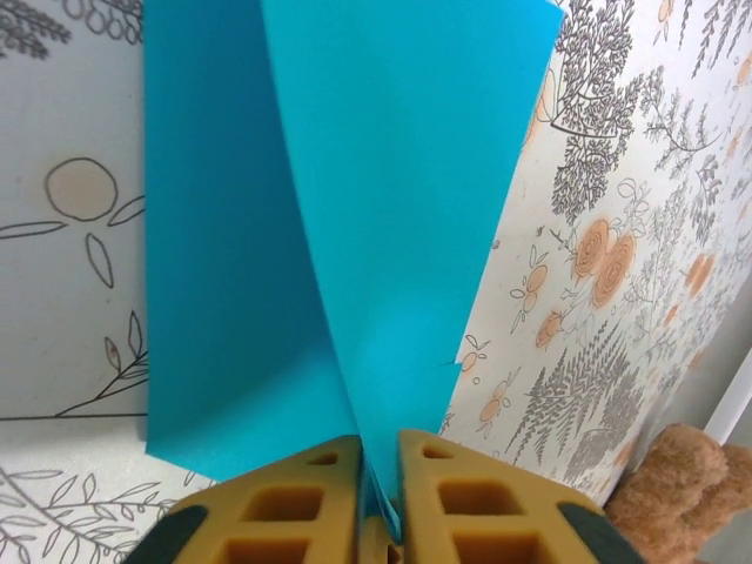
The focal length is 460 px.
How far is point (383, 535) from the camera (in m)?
0.081
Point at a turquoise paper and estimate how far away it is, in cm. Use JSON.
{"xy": [403, 100], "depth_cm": 9.7}
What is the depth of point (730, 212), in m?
0.358
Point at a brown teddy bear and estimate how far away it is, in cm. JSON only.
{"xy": [690, 484], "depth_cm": 45.2}
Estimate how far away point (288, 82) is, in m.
0.078
